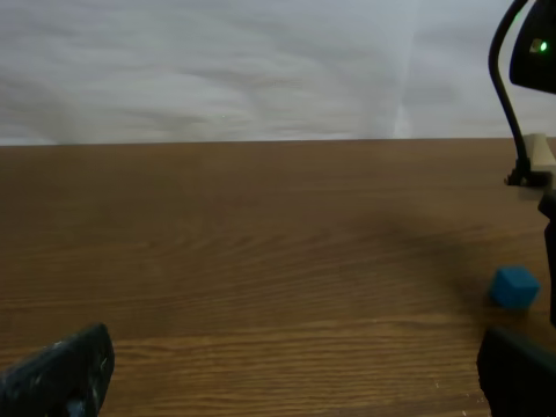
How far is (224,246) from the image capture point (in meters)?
0.389

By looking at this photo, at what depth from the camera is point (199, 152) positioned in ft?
1.910

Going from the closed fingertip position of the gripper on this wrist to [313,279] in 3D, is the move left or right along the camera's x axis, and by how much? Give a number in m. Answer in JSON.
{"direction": "right", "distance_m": 0.029}

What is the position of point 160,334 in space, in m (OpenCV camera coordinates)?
(-0.091, 0.098, 0.297)

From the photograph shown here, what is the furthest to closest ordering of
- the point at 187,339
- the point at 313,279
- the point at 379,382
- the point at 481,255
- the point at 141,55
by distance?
the point at 141,55 > the point at 481,255 > the point at 313,279 > the point at 187,339 > the point at 379,382

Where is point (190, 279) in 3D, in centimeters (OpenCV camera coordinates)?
(-8.0, 6.5, 34.9)

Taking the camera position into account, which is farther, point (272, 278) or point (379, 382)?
point (272, 278)

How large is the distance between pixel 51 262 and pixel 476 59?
645 mm

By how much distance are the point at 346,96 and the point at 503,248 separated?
0.334 meters

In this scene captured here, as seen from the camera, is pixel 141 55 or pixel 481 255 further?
pixel 141 55

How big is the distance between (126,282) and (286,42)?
40.3 centimetres

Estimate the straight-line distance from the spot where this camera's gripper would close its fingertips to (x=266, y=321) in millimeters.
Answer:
219

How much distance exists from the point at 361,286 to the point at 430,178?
0.252m

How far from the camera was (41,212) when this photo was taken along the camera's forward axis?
439 mm

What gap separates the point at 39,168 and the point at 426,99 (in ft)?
1.956

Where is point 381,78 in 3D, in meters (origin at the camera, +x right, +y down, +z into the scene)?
(0.165, -0.207, 0.589)

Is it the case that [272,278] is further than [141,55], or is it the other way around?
[141,55]

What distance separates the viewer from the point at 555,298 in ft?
0.842

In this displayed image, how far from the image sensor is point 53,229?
0.410 metres

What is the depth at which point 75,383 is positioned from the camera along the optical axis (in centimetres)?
8.8

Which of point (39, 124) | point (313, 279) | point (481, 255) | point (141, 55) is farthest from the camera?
point (39, 124)

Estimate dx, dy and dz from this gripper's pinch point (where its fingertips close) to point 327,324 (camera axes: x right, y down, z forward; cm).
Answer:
(3.6, 5.9, 20.8)

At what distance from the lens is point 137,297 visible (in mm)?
330

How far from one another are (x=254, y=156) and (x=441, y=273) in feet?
1.062

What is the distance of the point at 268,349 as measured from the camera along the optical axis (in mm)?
286

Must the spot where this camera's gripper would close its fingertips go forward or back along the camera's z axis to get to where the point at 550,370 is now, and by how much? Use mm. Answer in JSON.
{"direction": "back", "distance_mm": 30}

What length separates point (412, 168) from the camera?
0.543 metres
